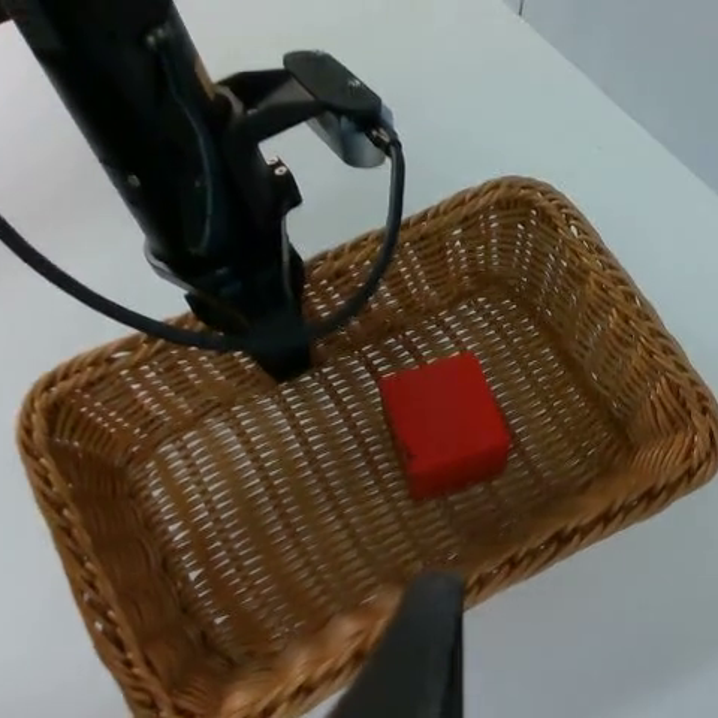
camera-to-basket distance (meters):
0.51
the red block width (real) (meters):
0.06
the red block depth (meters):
0.49
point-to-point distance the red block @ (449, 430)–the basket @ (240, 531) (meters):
0.13
